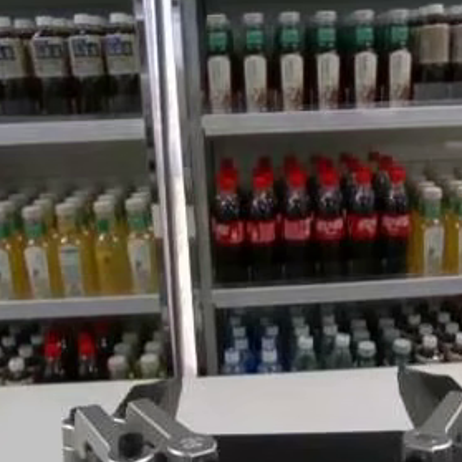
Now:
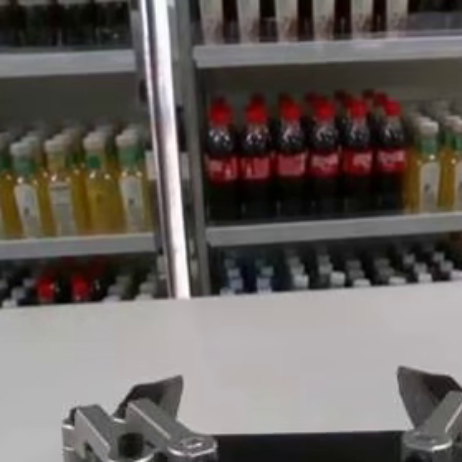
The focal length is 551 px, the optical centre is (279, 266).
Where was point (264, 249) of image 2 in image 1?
[269, 308]
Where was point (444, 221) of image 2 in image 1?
[449, 284]
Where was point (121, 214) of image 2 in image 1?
[129, 276]
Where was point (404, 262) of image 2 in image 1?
[410, 322]
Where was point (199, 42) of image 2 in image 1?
[208, 111]
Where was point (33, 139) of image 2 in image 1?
[45, 202]
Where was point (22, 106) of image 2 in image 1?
[36, 167]
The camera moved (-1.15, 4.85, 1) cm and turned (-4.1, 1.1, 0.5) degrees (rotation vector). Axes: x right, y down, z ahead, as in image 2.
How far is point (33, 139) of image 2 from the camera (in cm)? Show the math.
In image 1: (45, 202)
Lens distortion: small
With the camera's turn undone = (45, 202) rotated by (4.1, -1.1, -0.5) degrees = (29, 163)
Shift in y = 163 - 139 = 24 px
Pixels from centre = 163 - 266 = -103 px
Depth = (focal length * move down - pixels from centre * move ahead) / shift = (551 * 4.85 - (-103) * 1) / 24 = (2672.35 - (-103)) / 24 = 2775.35 / 24 = 115.6 cm
